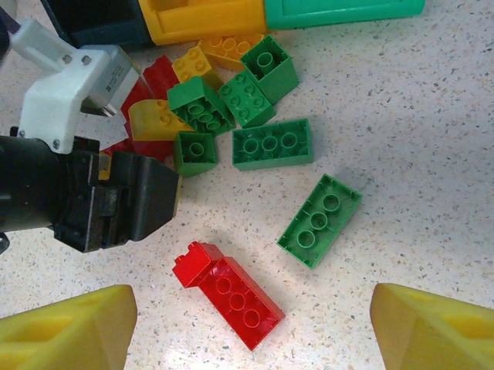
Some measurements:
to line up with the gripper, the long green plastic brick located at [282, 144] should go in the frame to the left.
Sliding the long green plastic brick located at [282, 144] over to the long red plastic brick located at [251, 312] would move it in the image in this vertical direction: down.
